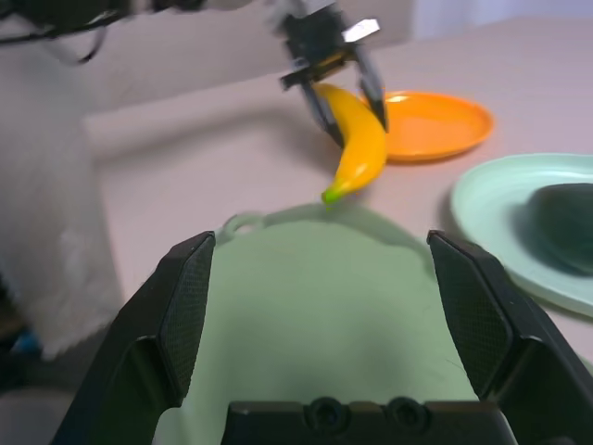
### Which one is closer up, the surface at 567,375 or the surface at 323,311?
the surface at 567,375

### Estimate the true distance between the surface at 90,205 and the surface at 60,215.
8.0cm

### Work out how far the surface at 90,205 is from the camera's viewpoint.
102.6cm

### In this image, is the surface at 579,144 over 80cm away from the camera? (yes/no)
no

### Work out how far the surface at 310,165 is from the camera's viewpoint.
40.6cm

